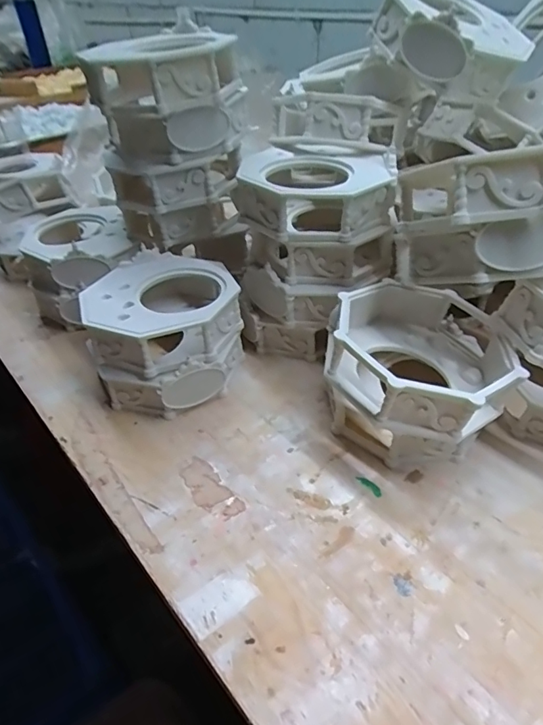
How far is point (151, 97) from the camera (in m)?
0.345
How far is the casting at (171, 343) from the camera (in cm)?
38.9
